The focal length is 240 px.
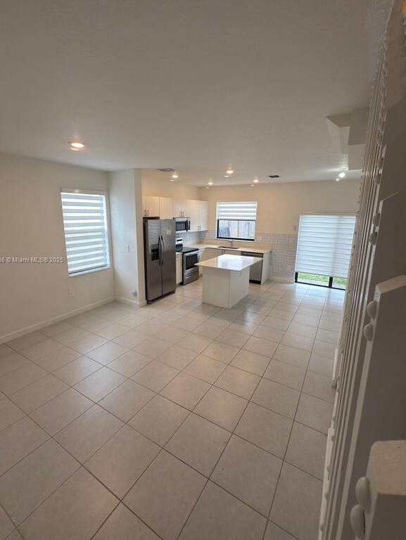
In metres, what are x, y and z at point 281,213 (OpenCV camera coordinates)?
(1.91, -1.41, 5.93)

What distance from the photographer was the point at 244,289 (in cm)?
495

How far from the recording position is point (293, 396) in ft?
8.00

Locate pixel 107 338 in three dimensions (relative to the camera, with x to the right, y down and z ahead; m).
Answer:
(-1.35, 0.95, 3.41)

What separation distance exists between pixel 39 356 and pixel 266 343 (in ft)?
9.49

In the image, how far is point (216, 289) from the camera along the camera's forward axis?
4.48m

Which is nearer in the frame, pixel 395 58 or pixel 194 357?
pixel 395 58

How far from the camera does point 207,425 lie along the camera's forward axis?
6.83 feet

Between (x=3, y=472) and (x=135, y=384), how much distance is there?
1.10 m

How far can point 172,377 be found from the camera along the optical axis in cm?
263

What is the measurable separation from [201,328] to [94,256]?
2313mm

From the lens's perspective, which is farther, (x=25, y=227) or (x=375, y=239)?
(x=25, y=227)

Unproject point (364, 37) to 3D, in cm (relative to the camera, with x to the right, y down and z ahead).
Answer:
(68, -98, 99)

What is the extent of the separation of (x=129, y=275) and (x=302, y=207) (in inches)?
165

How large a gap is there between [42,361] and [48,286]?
121cm

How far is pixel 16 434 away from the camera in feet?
6.46

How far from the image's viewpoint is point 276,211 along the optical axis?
598 centimetres

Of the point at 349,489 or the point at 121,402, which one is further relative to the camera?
the point at 121,402

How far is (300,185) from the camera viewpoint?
18.4 feet

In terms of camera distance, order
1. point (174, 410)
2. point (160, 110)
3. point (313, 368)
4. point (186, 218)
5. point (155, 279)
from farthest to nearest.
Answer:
point (186, 218) > point (155, 279) > point (313, 368) > point (174, 410) > point (160, 110)

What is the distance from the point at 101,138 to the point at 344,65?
2.05m

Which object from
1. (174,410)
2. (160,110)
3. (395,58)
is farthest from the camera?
(174,410)

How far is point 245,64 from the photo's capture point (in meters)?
1.17
